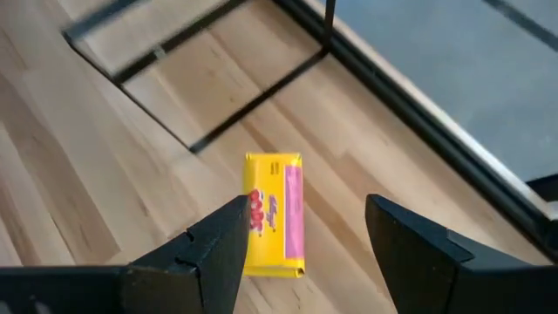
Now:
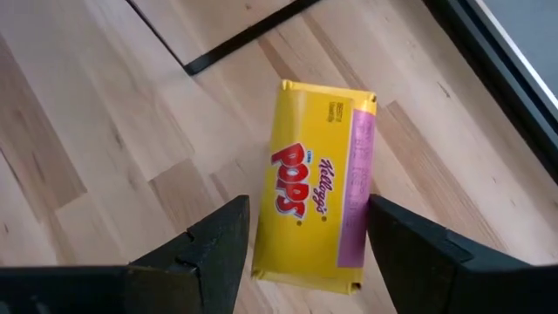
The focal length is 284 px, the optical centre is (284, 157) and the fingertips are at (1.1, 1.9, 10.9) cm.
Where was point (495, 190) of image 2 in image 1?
[436, 207]
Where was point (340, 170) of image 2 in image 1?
[281, 200]
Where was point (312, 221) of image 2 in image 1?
[267, 233]
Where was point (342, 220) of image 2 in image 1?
[284, 230]
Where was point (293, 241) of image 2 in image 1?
[257, 246]
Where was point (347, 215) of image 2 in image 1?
[288, 226]
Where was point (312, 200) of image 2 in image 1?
[266, 220]
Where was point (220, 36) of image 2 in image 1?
[212, 123]
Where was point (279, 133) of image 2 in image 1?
[245, 184]
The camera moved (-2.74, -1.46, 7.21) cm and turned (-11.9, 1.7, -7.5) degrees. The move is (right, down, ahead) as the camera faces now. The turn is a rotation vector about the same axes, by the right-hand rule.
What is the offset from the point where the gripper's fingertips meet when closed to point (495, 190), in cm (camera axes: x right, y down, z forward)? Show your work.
In image 1: (436, 207)
Lens distortion: small
Without the rotation = (436, 207) rotated by (11.9, -1.7, 7.5) degrees = (419, 165)
Disparity in x = 419 - 495 = -76 px
Pixels from centre = 419 - 284 = 135 px
Depth = (focal length * move right - pixels from centre * move ahead) / disparity = (284 * (-2.74) - 135 * 7.21) / (-76) = (-778.16 - 973.35) / (-76) = -1751.51 / (-76) = 23.0 cm
Right of the camera: about 17.3 cm
Down from the camera: about 2.7 cm
Offset = (right, down, depth) - fingertips = (17.3, 2.7, 23.0) - (1.1, 1.9, 10.9) = (16.2, 0.8, 12.1) cm
If I closed now, would that point be between the fingertips? no
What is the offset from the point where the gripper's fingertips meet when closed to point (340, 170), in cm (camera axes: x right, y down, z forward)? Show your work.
In image 1: (281, 200)
Lens distortion: small
Without the rotation = (281, 200) rotated by (11.9, -1.7, 7.5) degrees = (271, 140)
Disparity in x = 271 - 340 = -69 px
Pixels from centre = 271 - 284 = -13 px
Depth = (focal length * move right - pixels from centre * move ahead) / disparity = (284 * (-2.74) - (-13) * 7.21) / (-69) = (-778.16 - (-93.73)) / (-69) = -684.43 / (-69) = 9.9 cm
Right of the camera = (x - centre x) * depth / focal length = (340 - 284) * 9.9 / 284 = 2.0 cm
Down from the camera = (y - centre y) * depth / focal length = (170 - 157) * 9.9 / 284 = 0.5 cm
Offset = (right, down, depth) - fingertips = (2.0, 0.5, 9.9) - (1.1, 1.9, 10.9) = (0.9, -1.4, -1.0) cm
If I closed now, would that point be between the fingertips? maybe
